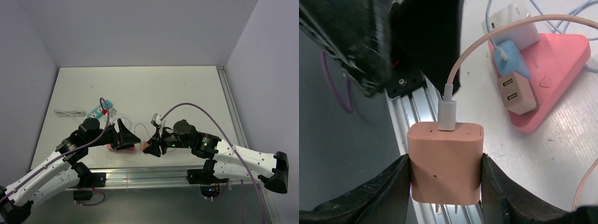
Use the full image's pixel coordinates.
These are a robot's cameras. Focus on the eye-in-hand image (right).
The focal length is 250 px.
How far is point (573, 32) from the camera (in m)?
0.353
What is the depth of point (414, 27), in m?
0.179
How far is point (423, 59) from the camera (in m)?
0.180
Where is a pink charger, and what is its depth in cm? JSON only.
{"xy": [446, 164], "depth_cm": 13.3}
